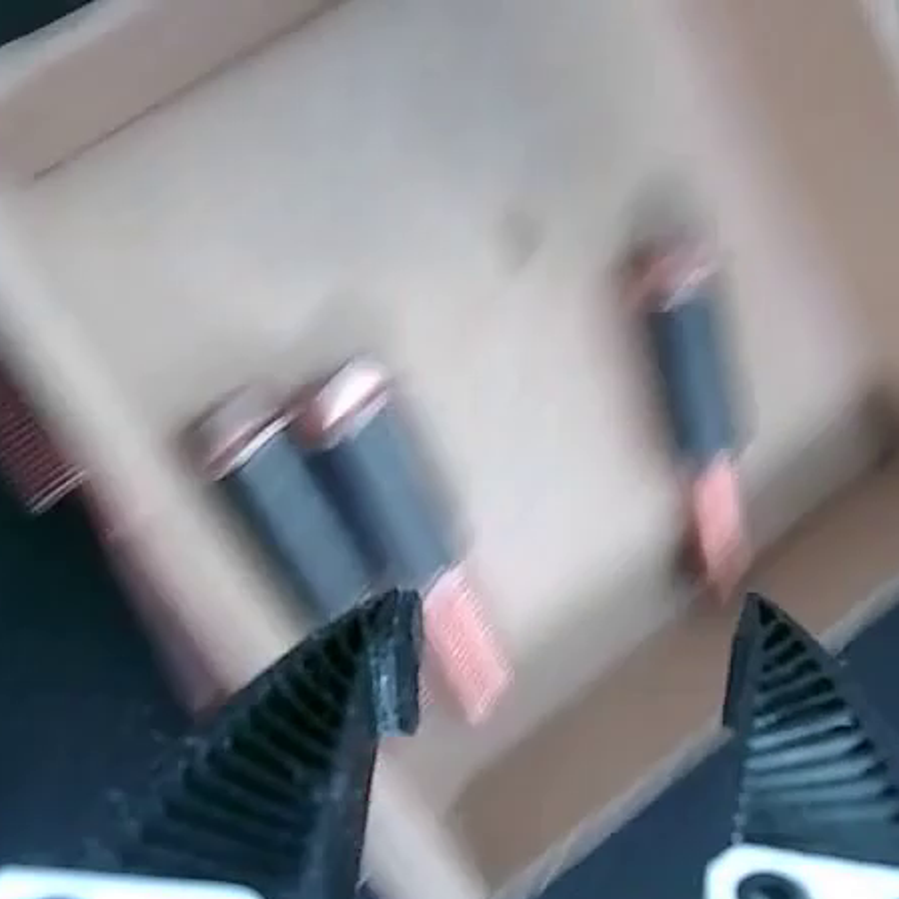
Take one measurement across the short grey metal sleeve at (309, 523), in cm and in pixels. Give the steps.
Actual size ≈ 1.6 cm
Endpoints: (266, 552), (333, 508)
Size in the image = sqrt((333 - 266)^2 + (552 - 508)^2) = 80 px
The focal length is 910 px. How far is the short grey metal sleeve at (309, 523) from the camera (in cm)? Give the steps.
Depth = focal length * actual size / size in the image = 910 * 1.6 / 80 = 18.2 cm
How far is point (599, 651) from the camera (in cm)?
21.5
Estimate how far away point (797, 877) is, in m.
0.076
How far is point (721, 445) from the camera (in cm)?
21.5
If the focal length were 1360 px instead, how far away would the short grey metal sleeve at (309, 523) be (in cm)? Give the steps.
Depth = focal length * actual size / size in the image = 1360 * 1.6 / 80 = 27.2 cm
